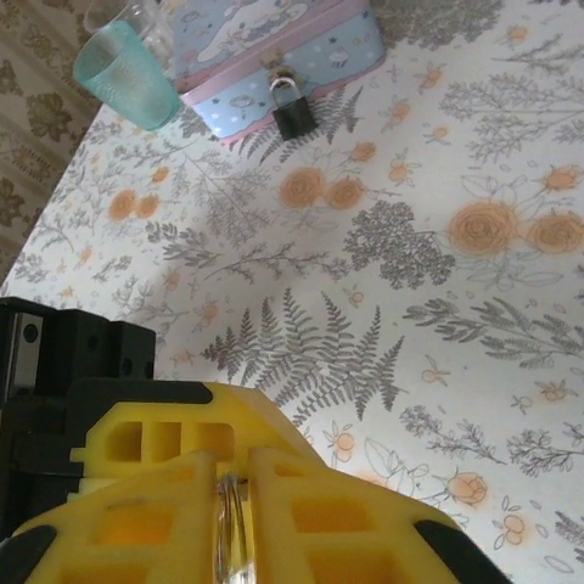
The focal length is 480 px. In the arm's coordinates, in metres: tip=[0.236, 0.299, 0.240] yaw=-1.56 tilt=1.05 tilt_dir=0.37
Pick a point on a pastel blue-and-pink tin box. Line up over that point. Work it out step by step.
Pastel blue-and-pink tin box: at (321, 55)
Spot straight below the gripper: (444, 522)
Offset right in the picture ≈ -0.008 m
Offset up in the picture ≈ 0.349 m
Picture right, in the arm's axes = (cos(yaw), sin(yaw)) = (cos(-1.56), sin(-1.56)) = (0.011, -1.000)
Picture up, in the arm's axes = (-sin(yaw), cos(yaw)) = (1.000, 0.011)
Move = offset right × picture right + offset up × picture up = -0.008 × (0.011, -1.000) + 0.349 × (1.000, 0.011) = (0.349, 0.012) m
Target = tip + move = (0.236, 0.299) + (0.349, 0.012) = (0.585, 0.311) m
Distance to move = √(0.349² + 0.012²) = 0.349 m
Lined up to begin with (within 0.02 m)? 0.349 ≥ 0.02, so no
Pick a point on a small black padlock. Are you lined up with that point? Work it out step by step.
Small black padlock: at (293, 112)
Spot straight below the gripper: (444, 522)
Offset right in the picture ≈ -0.046 m
Offset up in the picture ≈ 0.321 m
Picture right, in the arm's axes = (cos(yaw), sin(yaw)) = (cos(-1.56), sin(-1.56)) = (0.011, -1.000)
Picture up, in the arm's axes = (-sin(yaw), cos(yaw)) = (1.000, 0.011)
Move = offset right × picture right + offset up × picture up = -0.046 × (0.011, -1.000) + 0.321 × (1.000, 0.011) = (0.320, 0.050) m
Target = tip + move = (0.236, 0.299) + (0.320, 0.050) = (0.556, 0.349) m
Distance to move = √(0.320² + 0.050²) = 0.324 m
Lined up (within 0.02 m)? 0.324 ≥ 0.02, so no
